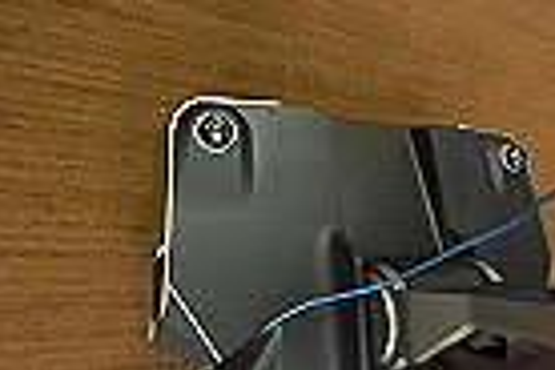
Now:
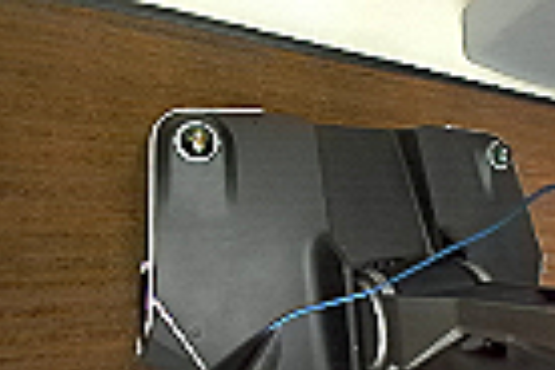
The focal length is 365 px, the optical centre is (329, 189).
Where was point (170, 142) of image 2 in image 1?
[190, 132]
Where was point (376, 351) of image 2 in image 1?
[384, 347]
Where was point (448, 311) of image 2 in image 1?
[459, 307]
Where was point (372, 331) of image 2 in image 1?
[381, 325]
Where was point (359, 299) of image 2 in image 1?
[371, 293]
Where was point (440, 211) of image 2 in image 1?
[451, 210]
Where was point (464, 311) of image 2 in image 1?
[476, 308]
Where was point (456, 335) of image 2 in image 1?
[466, 331]
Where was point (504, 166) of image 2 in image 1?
[516, 170]
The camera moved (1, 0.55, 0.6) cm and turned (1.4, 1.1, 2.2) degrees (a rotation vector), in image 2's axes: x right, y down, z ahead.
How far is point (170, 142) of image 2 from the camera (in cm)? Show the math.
Match in image 1: (190, 132)
Lens distortion: small
Corrected for the turn = (190, 132) rotated by (-1.4, -1.1, -2.2) degrees = (180, 146)
Disparity in x = 180 - 170 = 10 px
Pixels from centre = 180 - 329 = -149 px
Depth = (focal length * move right - pixels from centre * move ahead) / disparity = (365 * 1 - (-149) * 0.6) / 10 = (365 - (-89.4)) / 10 = 454.4 / 10 = 45.4 cm
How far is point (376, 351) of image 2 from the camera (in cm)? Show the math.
Match in image 1: (384, 347)
Lens distortion: small
Corrected for the turn = (384, 347) rotated by (-1.4, -1.1, -2.2) degrees = (384, 355)
Disparity in x = 384 - 376 = 8 px, too small to triangulate
Depth ~ 41.0 cm
